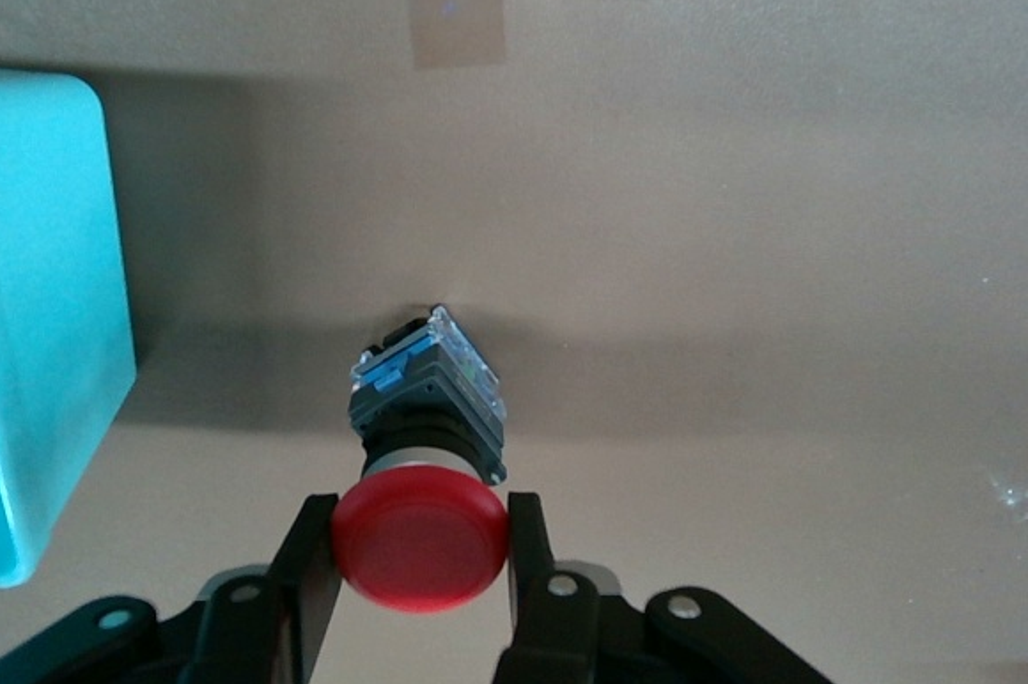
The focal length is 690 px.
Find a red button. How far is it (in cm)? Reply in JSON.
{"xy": [419, 532], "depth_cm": 13.8}
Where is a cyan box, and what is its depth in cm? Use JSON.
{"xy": [13, 353], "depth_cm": 13.7}
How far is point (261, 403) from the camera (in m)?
0.216
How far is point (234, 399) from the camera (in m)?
0.216
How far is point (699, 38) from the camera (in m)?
0.174
